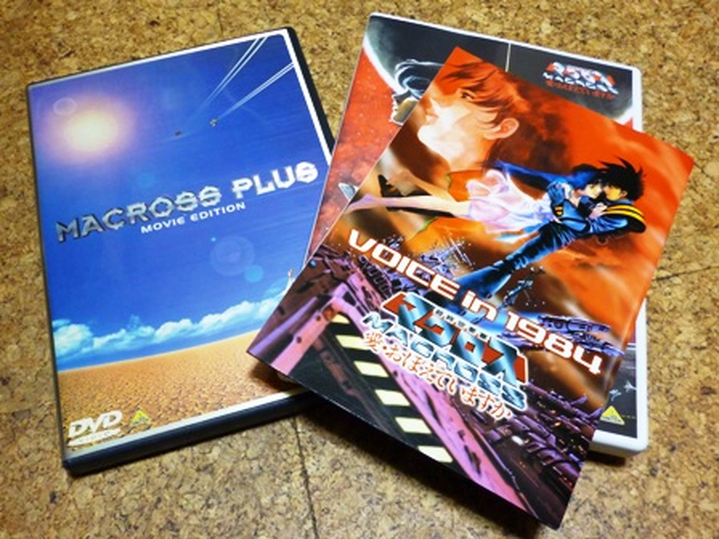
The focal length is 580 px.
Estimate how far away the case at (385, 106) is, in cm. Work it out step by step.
Edge pixels: (598, 58), (601, 453)
True span ≈ 17.6 cm
Apparent span = sqrt((601 - 598)^2 + (453 - 58)^2) = 395 px
Distance = focal length * true span / apparent span = 580 * 17.6 / 395 = 25.8 cm
